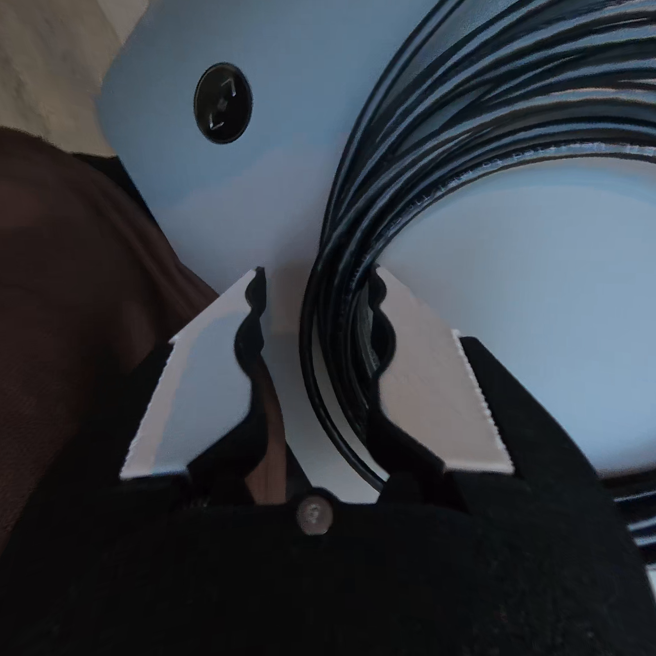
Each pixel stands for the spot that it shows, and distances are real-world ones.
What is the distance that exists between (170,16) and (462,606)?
0.774ft

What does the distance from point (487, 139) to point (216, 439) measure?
0.421ft

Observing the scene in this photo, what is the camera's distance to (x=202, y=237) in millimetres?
182

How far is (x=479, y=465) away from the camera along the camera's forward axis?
0.066 meters

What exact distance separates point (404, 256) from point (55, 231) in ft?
0.509

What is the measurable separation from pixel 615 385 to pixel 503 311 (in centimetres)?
4.8

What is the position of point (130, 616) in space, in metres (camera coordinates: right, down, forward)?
(-0.025, 0.036, 0.044)

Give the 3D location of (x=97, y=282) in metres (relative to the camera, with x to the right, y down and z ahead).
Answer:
(-0.103, -0.021, 0.142)

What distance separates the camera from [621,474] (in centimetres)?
14.3

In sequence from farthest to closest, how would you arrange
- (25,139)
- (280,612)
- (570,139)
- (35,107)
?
(35,107), (25,139), (570,139), (280,612)

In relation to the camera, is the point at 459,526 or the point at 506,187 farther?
the point at 506,187

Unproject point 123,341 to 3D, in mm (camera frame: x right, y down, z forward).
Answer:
(-89, 5, 141)

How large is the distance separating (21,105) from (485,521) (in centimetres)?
196.1

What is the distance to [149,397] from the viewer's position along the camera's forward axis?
7.6 cm

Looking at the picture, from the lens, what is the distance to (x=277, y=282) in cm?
17.4

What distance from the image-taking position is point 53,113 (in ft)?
3.856

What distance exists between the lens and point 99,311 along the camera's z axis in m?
0.137

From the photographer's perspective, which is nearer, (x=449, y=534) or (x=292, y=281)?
(x=449, y=534)

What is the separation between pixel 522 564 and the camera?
50 mm

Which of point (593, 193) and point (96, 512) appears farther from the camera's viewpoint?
point (593, 193)

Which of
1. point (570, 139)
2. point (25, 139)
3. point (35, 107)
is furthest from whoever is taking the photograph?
point (35, 107)

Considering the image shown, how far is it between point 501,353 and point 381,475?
0.288 ft

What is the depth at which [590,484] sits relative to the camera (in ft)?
0.213
